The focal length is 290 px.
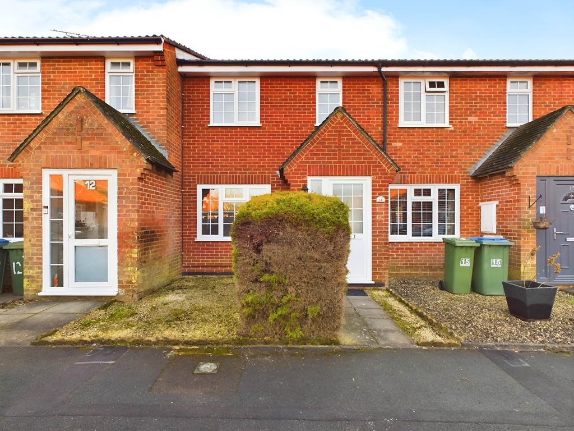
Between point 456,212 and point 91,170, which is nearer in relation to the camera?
point 91,170

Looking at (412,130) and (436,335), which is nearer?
(436,335)

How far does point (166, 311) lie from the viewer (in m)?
5.38

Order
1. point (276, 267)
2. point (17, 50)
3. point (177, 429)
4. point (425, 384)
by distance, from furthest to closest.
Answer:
point (17, 50), point (276, 267), point (425, 384), point (177, 429)

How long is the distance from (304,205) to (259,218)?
0.66 metres

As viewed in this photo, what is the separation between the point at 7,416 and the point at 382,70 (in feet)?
32.5

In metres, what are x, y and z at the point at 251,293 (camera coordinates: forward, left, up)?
(4.11, 0.49, -1.09)

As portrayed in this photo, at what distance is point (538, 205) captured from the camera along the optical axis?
23.3 feet

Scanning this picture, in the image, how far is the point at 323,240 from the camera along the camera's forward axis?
411 centimetres

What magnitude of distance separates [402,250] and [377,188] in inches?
99.4

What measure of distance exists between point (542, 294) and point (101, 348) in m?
6.82

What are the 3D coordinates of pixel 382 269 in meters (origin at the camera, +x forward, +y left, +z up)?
(7.19, -2.32, -1.31)

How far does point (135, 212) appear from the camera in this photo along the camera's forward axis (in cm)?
619

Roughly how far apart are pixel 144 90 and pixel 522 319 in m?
9.79

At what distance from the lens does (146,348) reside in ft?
13.2

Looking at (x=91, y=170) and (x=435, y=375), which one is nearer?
(x=435, y=375)

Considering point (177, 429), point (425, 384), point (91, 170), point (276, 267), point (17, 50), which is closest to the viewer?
point (177, 429)

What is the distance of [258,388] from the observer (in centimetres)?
314

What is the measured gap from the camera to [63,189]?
20.2ft

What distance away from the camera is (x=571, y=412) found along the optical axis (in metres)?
2.79

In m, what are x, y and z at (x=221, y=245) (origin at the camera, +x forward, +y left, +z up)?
(8.69, 1.93, -0.89)

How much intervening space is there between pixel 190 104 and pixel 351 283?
688 centimetres

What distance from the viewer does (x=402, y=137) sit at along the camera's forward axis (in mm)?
8688
